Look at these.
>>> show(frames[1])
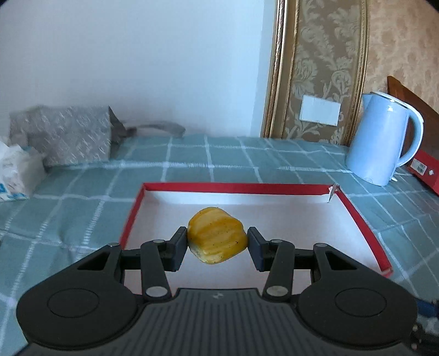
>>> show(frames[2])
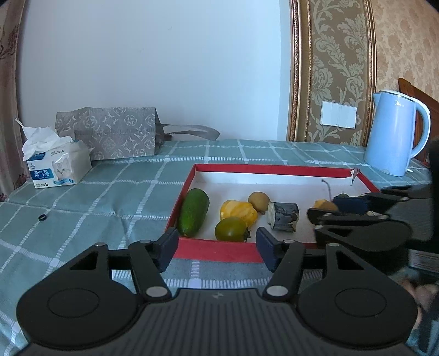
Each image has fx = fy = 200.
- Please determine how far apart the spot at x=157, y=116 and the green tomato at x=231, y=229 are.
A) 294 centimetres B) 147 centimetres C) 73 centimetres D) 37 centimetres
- D
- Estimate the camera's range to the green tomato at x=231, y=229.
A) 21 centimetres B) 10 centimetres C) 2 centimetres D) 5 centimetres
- A
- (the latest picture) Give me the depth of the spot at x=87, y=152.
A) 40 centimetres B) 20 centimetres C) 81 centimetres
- A
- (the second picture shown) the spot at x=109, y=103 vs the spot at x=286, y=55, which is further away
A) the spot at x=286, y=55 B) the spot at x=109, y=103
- B
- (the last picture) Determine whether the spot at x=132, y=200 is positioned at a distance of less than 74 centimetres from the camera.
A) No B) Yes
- B
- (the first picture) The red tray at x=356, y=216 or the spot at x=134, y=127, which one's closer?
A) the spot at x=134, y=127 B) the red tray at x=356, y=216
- B
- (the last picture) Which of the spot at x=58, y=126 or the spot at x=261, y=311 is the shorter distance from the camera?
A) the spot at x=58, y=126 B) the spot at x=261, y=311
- B
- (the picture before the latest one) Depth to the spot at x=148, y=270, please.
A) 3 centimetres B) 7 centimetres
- B
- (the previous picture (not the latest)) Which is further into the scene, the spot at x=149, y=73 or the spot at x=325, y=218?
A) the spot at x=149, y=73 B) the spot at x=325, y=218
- A
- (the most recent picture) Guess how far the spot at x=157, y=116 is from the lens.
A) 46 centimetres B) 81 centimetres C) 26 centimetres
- A
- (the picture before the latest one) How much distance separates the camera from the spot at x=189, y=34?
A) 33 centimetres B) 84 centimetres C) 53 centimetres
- C
